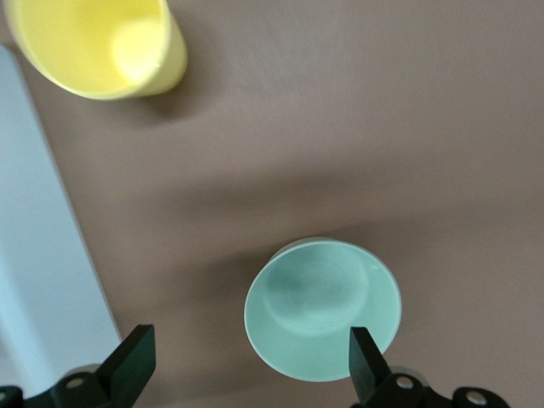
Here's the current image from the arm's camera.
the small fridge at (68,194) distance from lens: no small fridge in this image
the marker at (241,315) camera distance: no marker in this image
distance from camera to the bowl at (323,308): 11.9 inches
